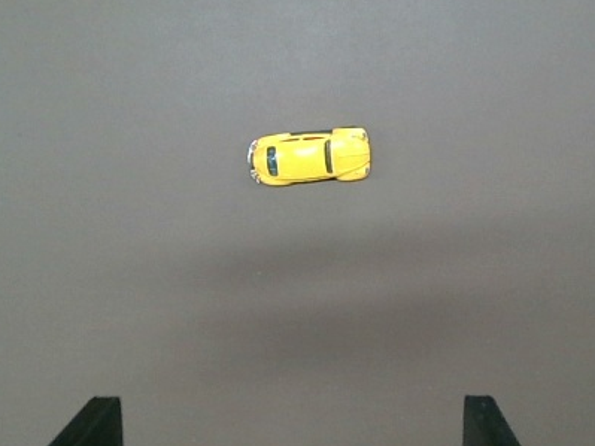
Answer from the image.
Wrist camera up/down from the gripper's centerline toward the yellow beetle car = Up.
lateral move to align with the yellow beetle car = 3.3 cm left.
the yellow beetle car distance along gripper axis = 35.1 cm.
